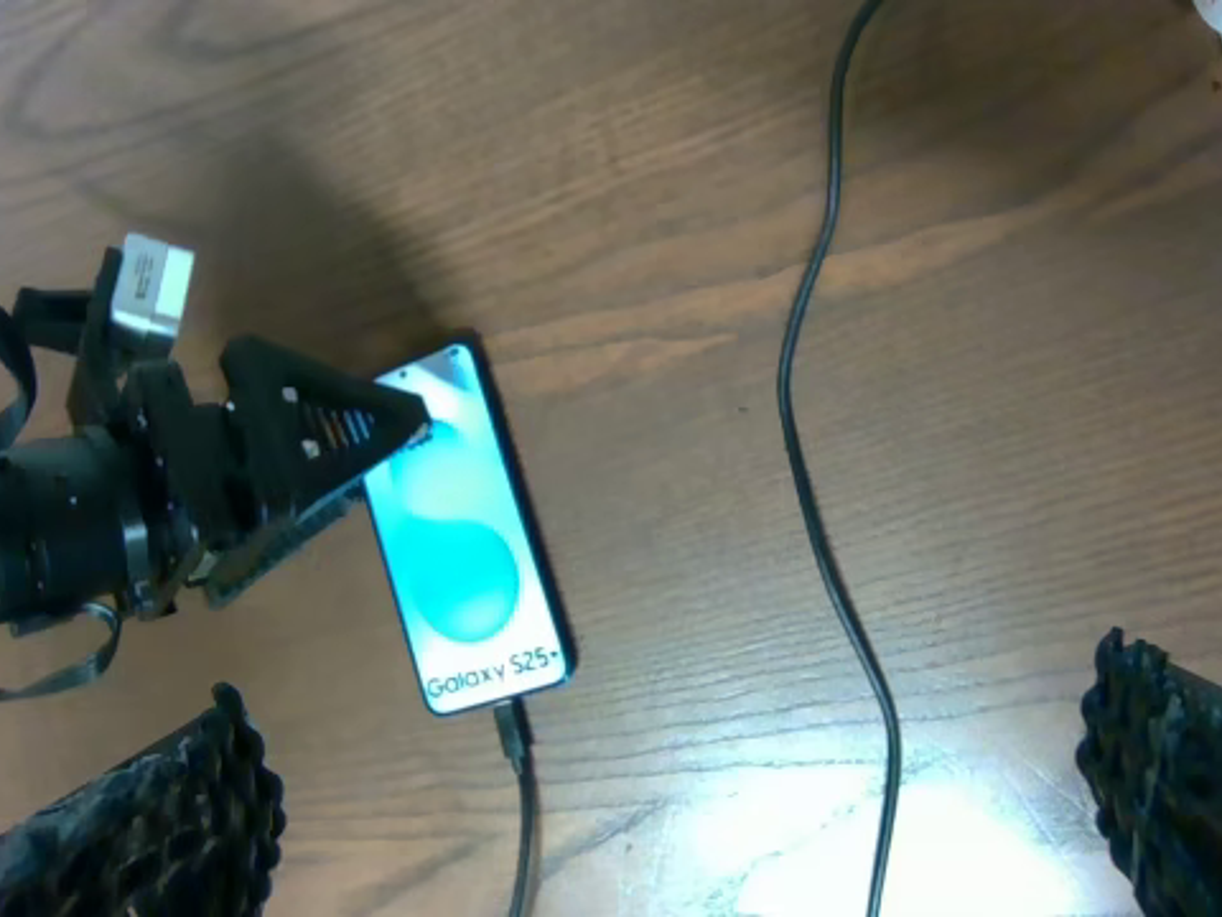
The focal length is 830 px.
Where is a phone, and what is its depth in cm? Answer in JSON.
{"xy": [467, 571], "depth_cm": 36.5}
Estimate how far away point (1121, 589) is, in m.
0.299
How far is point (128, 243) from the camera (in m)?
0.308
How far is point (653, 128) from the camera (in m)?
0.355
